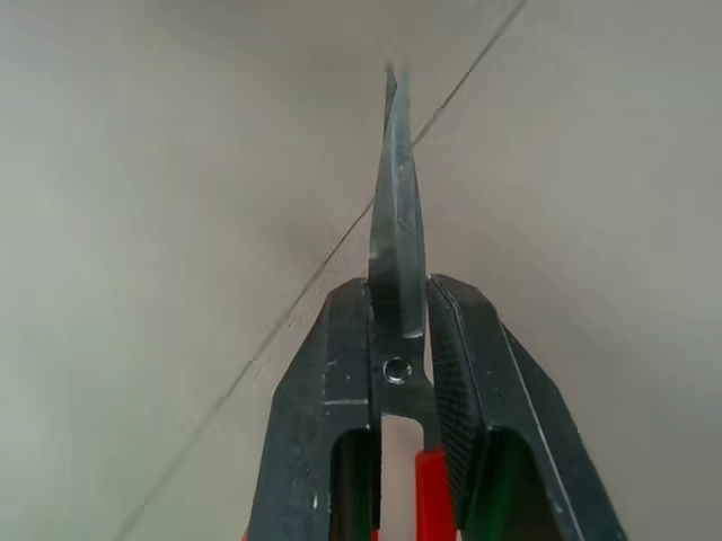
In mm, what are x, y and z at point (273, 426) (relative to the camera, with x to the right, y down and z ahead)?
(-12, 21, 61)

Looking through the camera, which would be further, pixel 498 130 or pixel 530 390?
pixel 498 130

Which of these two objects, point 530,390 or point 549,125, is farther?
point 549,125

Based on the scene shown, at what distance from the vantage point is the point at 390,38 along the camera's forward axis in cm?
13.6

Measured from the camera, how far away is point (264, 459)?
0.06 m

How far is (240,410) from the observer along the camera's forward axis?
0.17 m

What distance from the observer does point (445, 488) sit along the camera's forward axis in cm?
7.9

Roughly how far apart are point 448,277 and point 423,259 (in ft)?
0.03

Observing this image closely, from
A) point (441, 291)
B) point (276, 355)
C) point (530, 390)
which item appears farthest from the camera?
point (276, 355)

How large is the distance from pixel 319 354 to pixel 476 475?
28 millimetres

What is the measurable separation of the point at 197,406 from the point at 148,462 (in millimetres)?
39

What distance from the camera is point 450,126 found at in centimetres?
13.0

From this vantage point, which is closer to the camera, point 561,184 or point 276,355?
point 561,184

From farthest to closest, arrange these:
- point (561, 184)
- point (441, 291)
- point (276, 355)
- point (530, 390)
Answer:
point (276, 355), point (561, 184), point (441, 291), point (530, 390)

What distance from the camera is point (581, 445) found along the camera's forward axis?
5.8 centimetres

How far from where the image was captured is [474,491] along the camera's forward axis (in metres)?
0.06

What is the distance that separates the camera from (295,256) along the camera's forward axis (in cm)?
15.3

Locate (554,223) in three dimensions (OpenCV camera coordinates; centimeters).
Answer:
(5.2, -1.3, 11.9)

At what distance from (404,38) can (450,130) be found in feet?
0.11

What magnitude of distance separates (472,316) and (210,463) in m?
0.14

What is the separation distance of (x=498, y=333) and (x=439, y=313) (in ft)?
0.04

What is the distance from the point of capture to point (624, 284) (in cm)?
11.3

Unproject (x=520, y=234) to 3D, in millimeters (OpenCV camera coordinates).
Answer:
(44, -10, 122)
